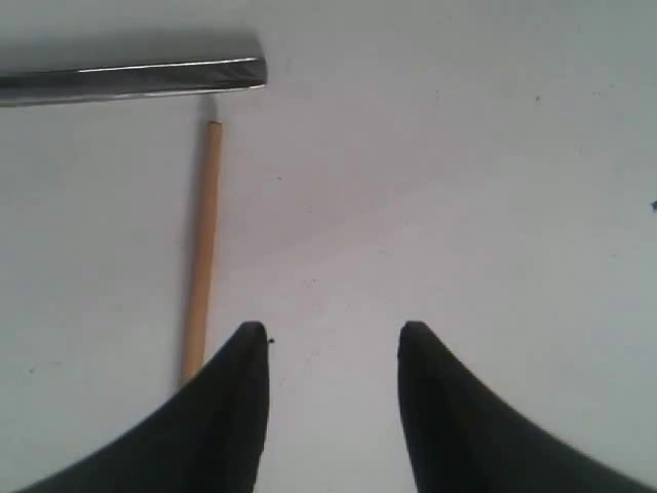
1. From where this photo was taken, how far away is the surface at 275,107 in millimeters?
It's roughly 169 mm from the lens.
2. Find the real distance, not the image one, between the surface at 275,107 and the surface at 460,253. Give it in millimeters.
roughly 81 mm
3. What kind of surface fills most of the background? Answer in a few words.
A plain, pale grey-white surface with dark specks
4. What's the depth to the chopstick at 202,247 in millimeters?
The chopstick at 202,247 sits about 173 mm away.
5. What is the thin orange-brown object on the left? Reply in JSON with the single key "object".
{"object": "thin stick"}
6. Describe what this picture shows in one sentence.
Two black gripper fingers reach in over a pale, speckled surface where a thin orange-brown stick lies near a shiny metallic bar at the upper left.
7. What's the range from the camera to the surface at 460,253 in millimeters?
178 mm.
